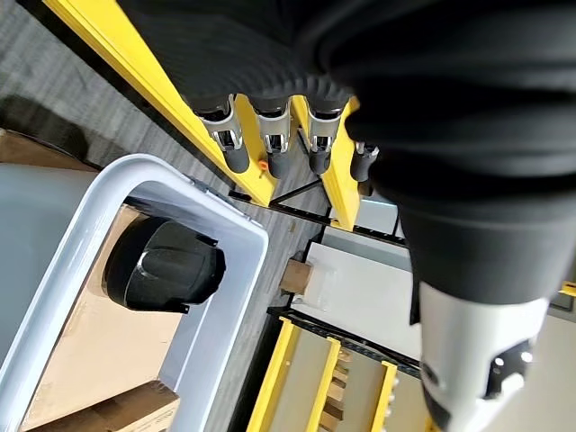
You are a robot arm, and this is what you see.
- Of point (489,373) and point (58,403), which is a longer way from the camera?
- Point (58,403)
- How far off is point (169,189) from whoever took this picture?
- Around 0.315 metres
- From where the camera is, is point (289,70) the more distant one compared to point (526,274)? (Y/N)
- Y
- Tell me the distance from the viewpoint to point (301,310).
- Around 1.695 metres
